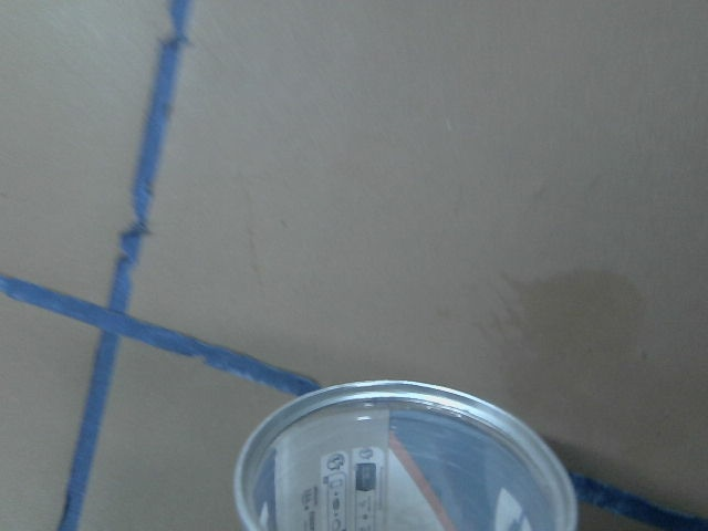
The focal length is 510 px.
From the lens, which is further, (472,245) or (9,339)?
(9,339)

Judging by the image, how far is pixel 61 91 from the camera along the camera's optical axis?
0.745 ft

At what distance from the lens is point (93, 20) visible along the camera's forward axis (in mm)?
222

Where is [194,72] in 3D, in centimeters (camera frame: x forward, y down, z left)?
(21.7, -8.3, 6.8)

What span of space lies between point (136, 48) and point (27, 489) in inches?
8.46

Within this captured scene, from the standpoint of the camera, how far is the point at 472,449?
18.5cm

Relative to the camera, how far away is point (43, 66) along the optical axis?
0.227 metres

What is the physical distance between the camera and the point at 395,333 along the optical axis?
21.3 centimetres

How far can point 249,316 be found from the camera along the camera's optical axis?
22.2cm

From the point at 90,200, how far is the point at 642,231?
0.756ft

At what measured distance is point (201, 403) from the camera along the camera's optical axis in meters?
0.230

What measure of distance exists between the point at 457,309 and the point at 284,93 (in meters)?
0.113

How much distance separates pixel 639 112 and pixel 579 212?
4.3cm

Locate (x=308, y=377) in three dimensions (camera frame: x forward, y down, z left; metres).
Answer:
(0.220, 0.047, 0.020)

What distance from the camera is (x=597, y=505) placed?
20.7 centimetres

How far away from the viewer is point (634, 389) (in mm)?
201

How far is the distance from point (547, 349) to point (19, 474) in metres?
0.253

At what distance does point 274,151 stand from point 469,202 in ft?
0.271

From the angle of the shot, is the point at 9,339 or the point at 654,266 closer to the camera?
the point at 654,266

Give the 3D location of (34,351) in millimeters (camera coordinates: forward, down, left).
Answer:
(241, 39, 150)

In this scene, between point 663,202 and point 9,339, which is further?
point 9,339
